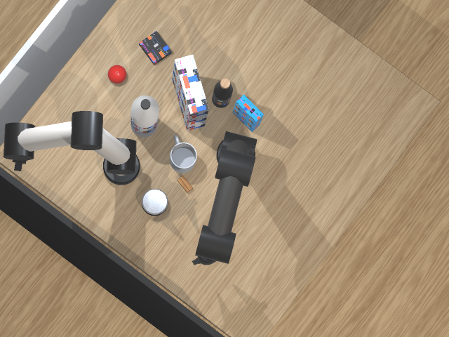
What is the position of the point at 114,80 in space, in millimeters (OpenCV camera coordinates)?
(-359, -286, 5468)

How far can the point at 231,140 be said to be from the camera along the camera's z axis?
17.521 feet

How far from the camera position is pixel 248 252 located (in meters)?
5.440

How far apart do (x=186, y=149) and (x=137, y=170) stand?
0.179 m

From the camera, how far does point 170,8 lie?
18.268ft

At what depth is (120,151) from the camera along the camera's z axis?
513.3 centimetres

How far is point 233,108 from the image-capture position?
545.1 centimetres

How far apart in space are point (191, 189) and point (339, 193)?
484 mm

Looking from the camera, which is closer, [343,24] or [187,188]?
[187,188]

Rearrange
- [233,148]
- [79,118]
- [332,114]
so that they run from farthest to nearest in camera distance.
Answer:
[332,114] > [233,148] > [79,118]

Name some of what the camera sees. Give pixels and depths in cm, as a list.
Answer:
- can (154, 202): 541.5 cm
- mug (182, 156): 547.8 cm

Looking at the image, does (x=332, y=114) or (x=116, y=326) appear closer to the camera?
(x=332, y=114)

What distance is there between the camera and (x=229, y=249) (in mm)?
5018

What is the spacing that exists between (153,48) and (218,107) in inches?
11.20

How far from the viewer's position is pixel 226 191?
198.16 inches

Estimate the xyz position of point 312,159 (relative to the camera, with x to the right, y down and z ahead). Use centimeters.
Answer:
(28.8, -3.1, 550.8)

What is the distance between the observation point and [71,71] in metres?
5.510

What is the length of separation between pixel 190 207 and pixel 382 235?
96.8 centimetres
